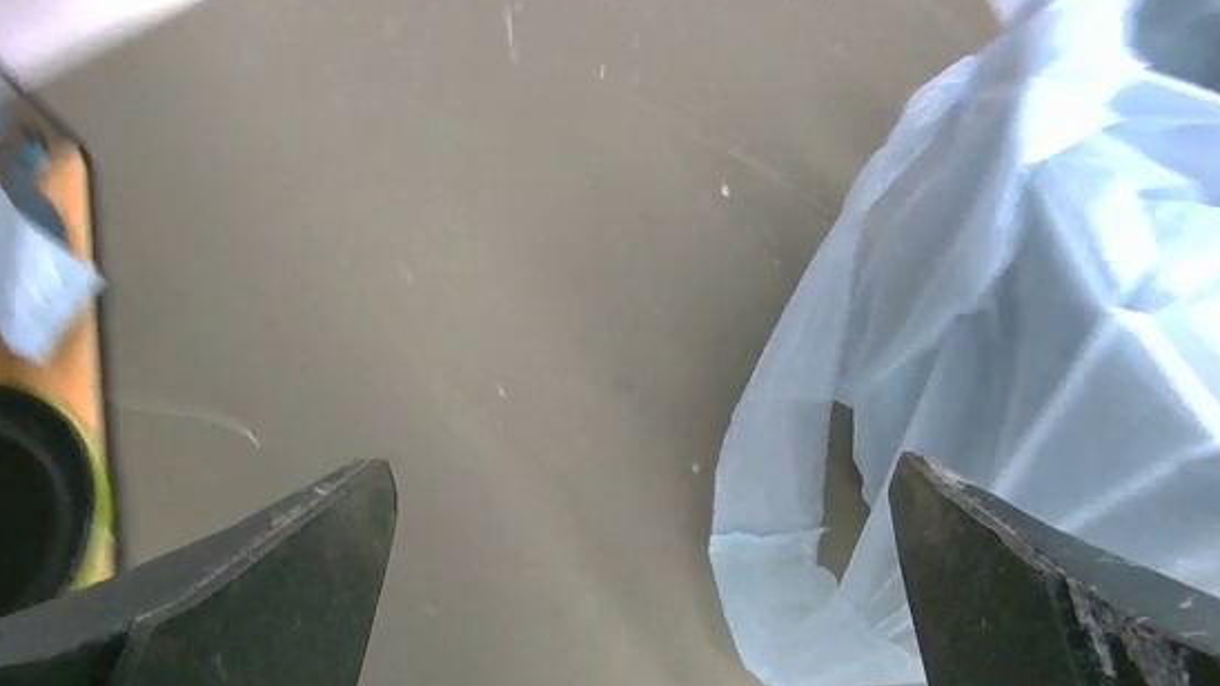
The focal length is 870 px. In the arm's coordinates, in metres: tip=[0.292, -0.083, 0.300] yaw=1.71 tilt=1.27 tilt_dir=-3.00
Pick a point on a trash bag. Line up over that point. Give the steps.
Trash bag: pixel (1063, 295)
Going straight down, the gripper lands at: (658, 641)
Gap right in the image ≈ 0.100 m
Gap up in the image ≈ 0.055 m
Image right, in the arm's axes = (cos(yaw), sin(yaw)) = (cos(1.71), sin(1.71)) = (-0.139, 0.990)
Image up, in the arm's axes = (-sin(yaw), cos(yaw)) = (-0.990, -0.139)
Move = gap right * image right + gap up * image up = 0.100 * (-0.139, 0.990) + 0.055 * (-0.990, -0.139) = (-0.068, 0.091) m
New position = tip + move = (0.292, -0.083) + (-0.068, 0.091) = (0.224, 0.008) m
Distance to move = sqrt((-0.068)^2 + 0.091^2) = 0.114 m
Lined up already (within 0.02 m)? 0.114 >= 0.02, so no
